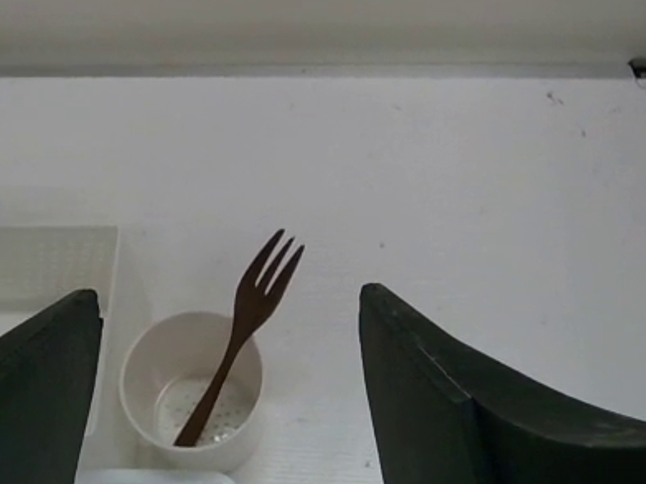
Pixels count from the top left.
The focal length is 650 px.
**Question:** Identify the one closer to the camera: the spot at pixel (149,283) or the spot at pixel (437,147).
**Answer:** The spot at pixel (149,283).

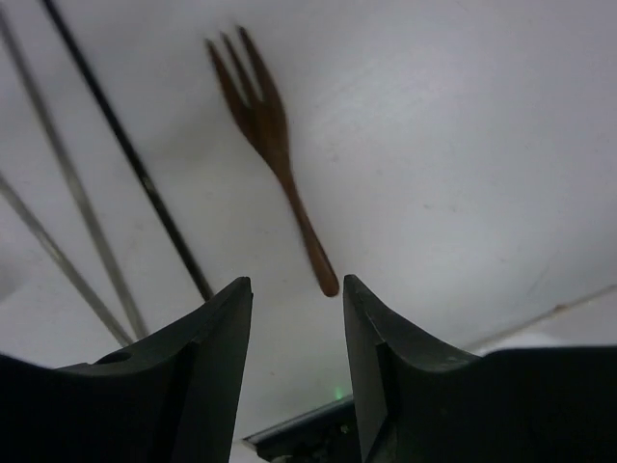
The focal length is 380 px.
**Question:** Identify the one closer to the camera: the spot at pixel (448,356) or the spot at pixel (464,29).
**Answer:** The spot at pixel (448,356).

